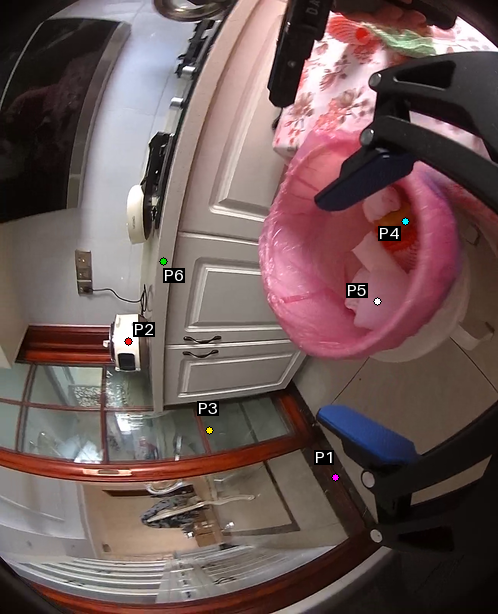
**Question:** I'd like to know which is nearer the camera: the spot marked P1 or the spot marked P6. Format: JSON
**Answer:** {"answer": "spot marked P6"}

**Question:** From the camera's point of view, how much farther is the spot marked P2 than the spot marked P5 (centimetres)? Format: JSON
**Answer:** {"answer_cm": 66.4}

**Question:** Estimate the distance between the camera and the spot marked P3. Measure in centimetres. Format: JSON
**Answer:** {"answer_cm": 108.5}

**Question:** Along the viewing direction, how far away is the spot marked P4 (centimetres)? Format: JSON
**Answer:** {"answer_cm": 25.1}

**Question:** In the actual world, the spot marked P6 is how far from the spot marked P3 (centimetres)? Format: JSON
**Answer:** {"answer_cm": 92.0}

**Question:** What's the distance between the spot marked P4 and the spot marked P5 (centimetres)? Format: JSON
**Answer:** {"answer_cm": 11.6}

